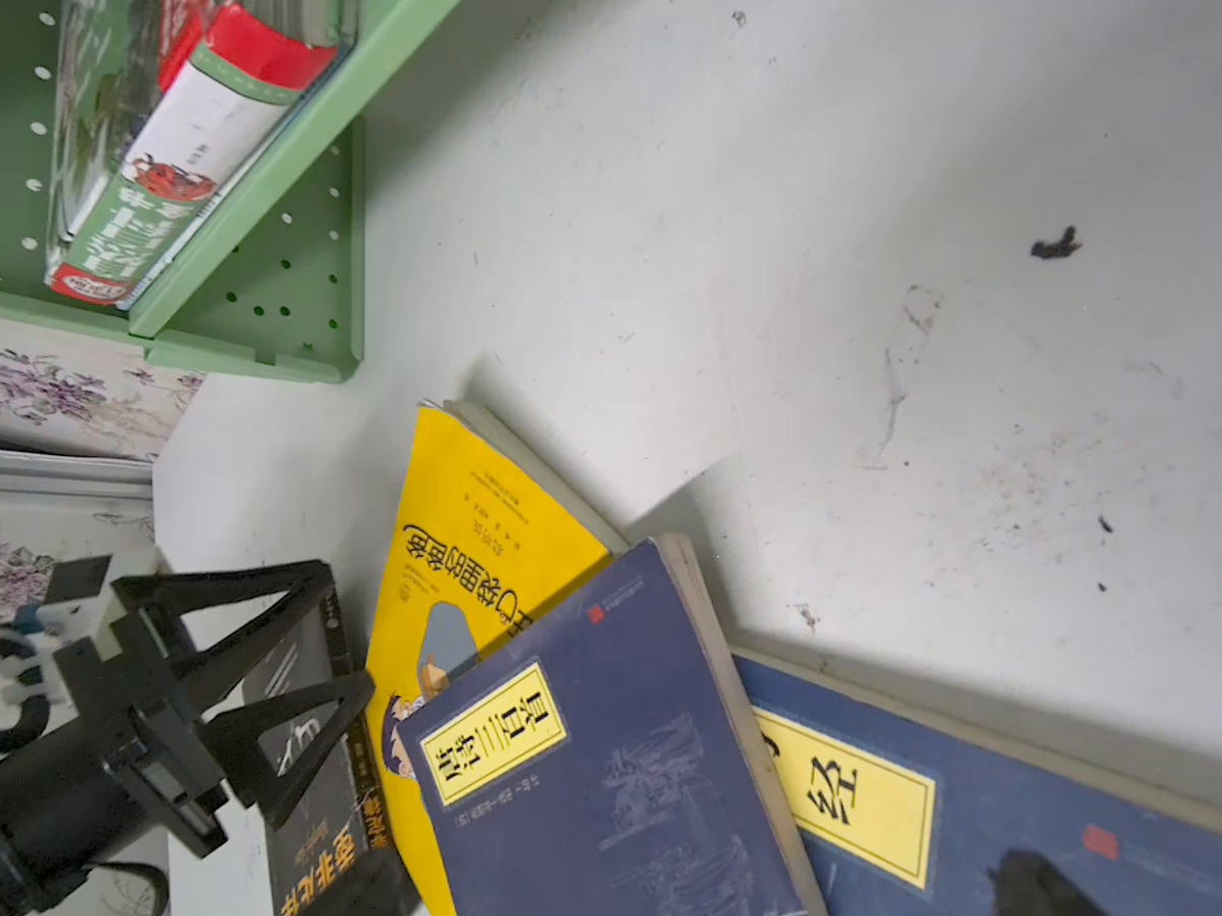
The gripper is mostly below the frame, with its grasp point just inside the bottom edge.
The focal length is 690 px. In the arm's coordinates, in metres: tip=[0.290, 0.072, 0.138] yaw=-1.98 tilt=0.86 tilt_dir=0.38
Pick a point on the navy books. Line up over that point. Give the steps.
Navy books: at (620, 786)
Spot straight below the gripper: (967, 735)
Gap right in the image ≈ -0.126 m
Gap up in the image ≈ -0.035 m
Image right, in the arm's axes = (cos(yaw), sin(yaw)) = (cos(-1.98), sin(-1.98)) = (-0.398, -0.917)
Image up, in the arm's axes = (-sin(yaw), cos(yaw)) = (0.917, -0.398)
Move = gap right · image right + gap up · image up = -0.126 · (-0.398, -0.917) + (-0.035) · (0.917, -0.398) = (0.018, 0.129) m
Goal = tip + move = (0.290, 0.072) + (0.018, 0.129) = (0.308, 0.201) m
Distance to move = √(0.018² + 0.129²) = 0.130 m
Lined up before the move (within 0.02 m)? 0.130 ≥ 0.02, so no
